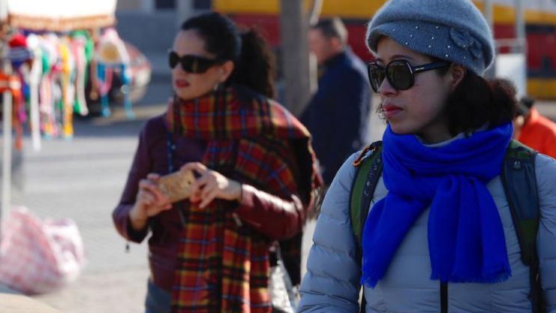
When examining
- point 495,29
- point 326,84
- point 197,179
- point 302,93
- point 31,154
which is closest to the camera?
point 197,179

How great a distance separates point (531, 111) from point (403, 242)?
24.2ft

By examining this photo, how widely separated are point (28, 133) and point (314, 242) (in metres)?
32.1

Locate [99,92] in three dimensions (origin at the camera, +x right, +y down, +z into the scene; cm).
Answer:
(-163, -58, 2702)

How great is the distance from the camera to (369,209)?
602cm

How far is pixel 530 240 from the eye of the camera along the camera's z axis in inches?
229

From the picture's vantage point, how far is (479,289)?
5.77 metres

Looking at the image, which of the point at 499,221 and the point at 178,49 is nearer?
the point at 499,221

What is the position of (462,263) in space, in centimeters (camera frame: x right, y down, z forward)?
(35, 20, 566)

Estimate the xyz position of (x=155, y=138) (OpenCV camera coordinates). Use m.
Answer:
(-0.38, -0.06, 9.31)

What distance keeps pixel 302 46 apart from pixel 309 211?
14899 mm

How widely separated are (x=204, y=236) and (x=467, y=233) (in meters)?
3.43

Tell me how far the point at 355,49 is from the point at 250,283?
35.0 m

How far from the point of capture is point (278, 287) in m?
9.26

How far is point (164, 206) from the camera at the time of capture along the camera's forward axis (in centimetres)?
877

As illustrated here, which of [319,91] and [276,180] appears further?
[319,91]

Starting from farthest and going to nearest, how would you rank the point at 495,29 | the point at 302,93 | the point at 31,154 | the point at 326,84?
the point at 495,29 → the point at 31,154 → the point at 302,93 → the point at 326,84

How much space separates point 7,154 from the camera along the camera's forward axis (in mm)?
20180

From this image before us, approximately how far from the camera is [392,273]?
5856mm

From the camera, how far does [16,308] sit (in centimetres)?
839

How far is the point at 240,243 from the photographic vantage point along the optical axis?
9.05 meters

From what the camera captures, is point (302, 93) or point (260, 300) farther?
point (302, 93)

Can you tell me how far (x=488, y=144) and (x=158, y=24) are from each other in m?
58.3
